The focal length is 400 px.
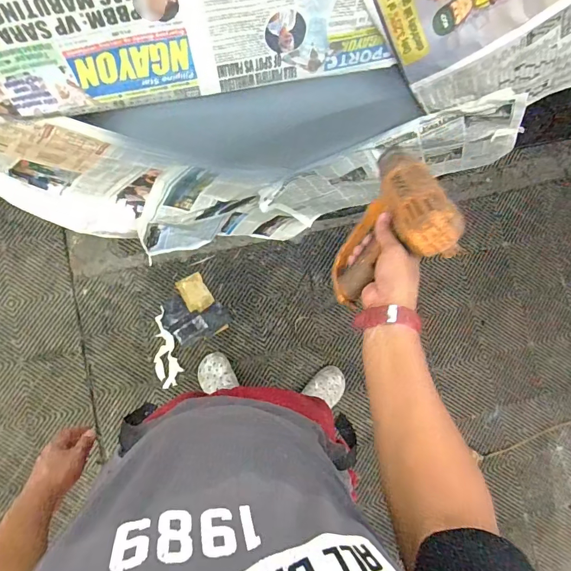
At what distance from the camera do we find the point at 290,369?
1446mm

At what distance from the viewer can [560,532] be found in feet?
4.87

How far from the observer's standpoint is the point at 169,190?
0.74m

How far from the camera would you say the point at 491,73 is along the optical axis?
1.935 ft

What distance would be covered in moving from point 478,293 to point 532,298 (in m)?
0.25

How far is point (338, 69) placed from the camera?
533 millimetres

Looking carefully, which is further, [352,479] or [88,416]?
[88,416]

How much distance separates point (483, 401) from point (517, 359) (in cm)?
21.0

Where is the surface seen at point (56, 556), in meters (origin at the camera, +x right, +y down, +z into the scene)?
(-0.156, 0.184, 0.271)

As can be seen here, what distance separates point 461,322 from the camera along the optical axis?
1.50 m

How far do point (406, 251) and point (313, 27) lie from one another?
290mm

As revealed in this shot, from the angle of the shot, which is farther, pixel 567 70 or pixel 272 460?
pixel 567 70

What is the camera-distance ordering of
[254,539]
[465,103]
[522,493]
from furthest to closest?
[522,493]
[465,103]
[254,539]

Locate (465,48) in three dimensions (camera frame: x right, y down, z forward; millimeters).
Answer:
(239, -315, 529)

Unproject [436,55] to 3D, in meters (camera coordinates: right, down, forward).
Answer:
(0.204, -0.310, 0.535)

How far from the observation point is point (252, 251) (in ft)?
4.73

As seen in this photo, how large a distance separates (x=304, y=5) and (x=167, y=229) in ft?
1.76

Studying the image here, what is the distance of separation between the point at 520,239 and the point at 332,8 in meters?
1.43

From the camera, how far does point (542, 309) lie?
1539 mm

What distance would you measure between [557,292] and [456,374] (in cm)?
51.1

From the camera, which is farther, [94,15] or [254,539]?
[94,15]

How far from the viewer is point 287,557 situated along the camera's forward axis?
257mm

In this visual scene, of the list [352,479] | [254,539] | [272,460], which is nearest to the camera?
[254,539]
